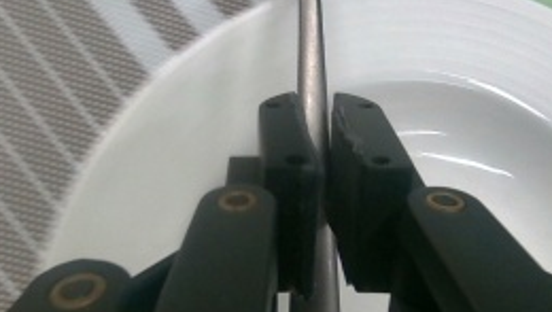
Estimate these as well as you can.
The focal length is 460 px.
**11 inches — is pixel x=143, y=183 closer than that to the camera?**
yes

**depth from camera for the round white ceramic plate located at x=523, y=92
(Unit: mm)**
Somewhere near 145 millimeters.

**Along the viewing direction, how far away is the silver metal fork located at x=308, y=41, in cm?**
I'd say 11.1 centimeters.

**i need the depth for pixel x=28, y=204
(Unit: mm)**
144 millimeters from the camera.

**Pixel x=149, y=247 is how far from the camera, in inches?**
Maybe 4.7 inches.

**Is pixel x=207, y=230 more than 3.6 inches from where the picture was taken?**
no

